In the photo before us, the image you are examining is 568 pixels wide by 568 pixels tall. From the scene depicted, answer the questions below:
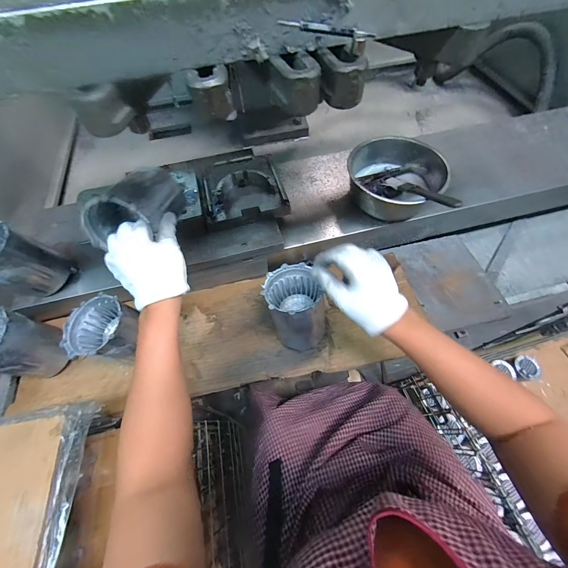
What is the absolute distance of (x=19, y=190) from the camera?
645 millimetres

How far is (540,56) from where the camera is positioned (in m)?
0.793

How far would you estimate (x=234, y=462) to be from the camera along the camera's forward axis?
3.090ft

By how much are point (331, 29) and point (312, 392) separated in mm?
697

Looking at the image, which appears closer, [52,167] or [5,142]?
[5,142]

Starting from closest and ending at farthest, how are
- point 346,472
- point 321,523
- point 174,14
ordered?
point 174,14 < point 321,523 < point 346,472

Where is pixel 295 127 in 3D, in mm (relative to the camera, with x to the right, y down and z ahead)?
(38, -502, 879)

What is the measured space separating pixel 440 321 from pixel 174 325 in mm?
453

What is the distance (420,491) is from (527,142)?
80.0 cm

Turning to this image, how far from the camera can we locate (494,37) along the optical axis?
0.863 m

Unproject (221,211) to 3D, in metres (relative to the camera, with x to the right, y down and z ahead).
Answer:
(-0.113, -0.133, 0.501)

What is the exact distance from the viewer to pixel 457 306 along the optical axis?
520 millimetres

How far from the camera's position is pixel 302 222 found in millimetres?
585

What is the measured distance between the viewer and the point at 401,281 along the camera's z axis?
0.550 meters

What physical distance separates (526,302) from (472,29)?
0.529m

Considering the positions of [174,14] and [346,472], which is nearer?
[174,14]

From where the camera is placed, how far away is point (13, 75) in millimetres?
179

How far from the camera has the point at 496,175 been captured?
0.638 meters

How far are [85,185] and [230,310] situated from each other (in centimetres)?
65.7

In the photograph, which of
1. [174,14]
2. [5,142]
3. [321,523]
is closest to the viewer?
[174,14]

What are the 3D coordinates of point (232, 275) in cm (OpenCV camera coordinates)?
(-10.6, -1.7, 56.2)

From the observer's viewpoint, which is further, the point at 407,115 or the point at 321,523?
the point at 407,115

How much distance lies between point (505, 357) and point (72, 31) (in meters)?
1.452
